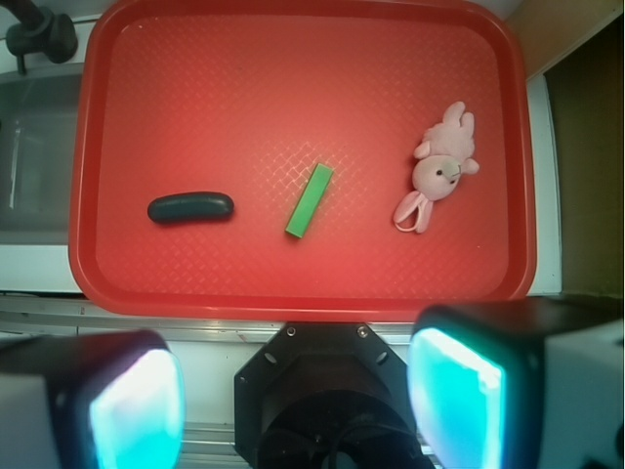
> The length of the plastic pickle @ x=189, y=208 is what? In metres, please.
around 0.07 m
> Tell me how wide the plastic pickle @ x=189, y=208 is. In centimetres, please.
around 2 cm
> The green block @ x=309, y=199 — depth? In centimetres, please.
around 26 cm
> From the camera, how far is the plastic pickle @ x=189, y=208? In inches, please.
around 10 in
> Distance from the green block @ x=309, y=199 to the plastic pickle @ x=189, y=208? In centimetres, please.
around 10 cm
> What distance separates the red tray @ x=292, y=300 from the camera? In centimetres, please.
around 27 cm
